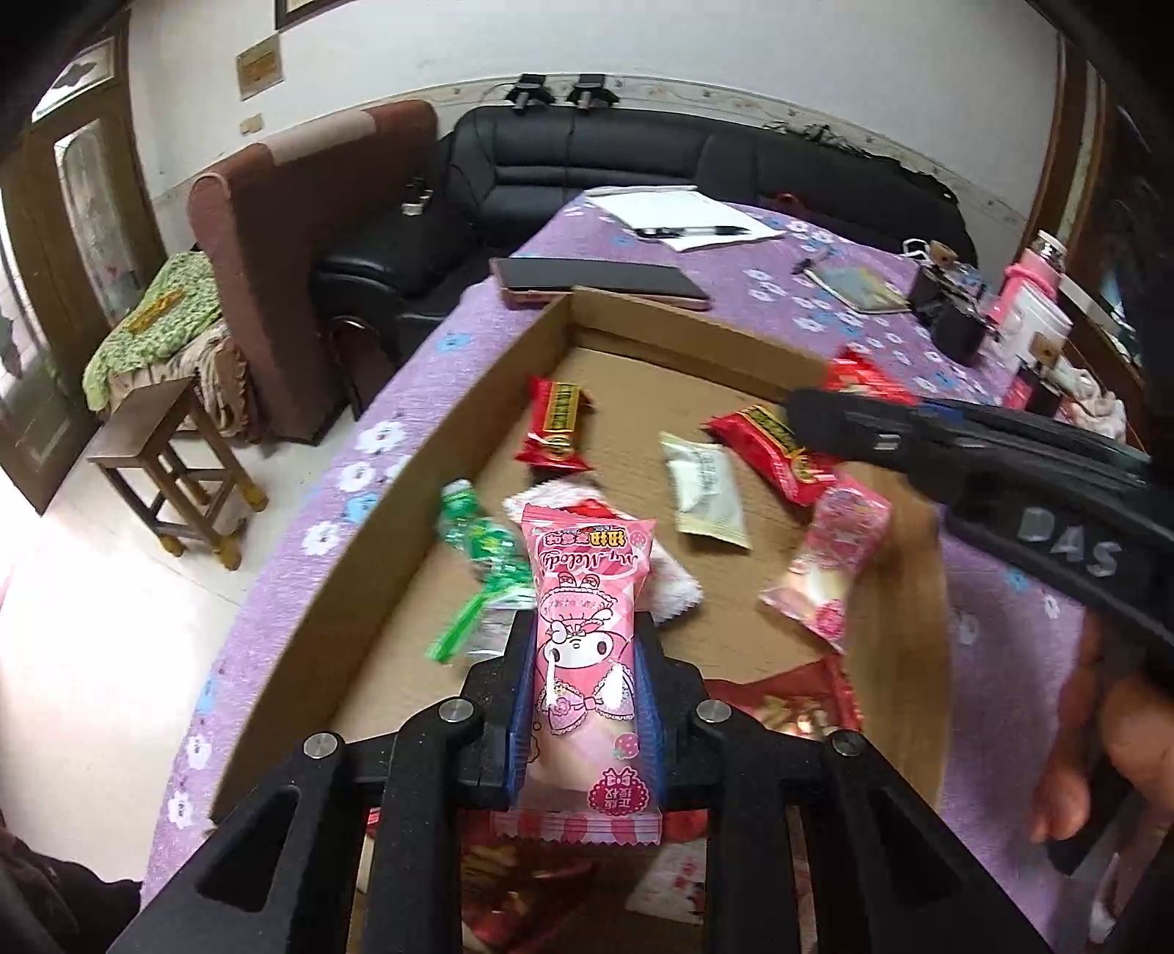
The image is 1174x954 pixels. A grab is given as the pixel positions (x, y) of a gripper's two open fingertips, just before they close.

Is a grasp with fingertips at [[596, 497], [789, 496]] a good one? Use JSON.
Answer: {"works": false, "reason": "blocked"}

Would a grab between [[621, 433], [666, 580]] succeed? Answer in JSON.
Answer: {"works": false, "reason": "slips"}

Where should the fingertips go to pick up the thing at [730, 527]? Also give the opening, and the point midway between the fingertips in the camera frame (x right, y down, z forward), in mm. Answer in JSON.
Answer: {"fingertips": [[643, 498], [751, 495]], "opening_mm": 50, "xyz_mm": [51, -4, 190]}

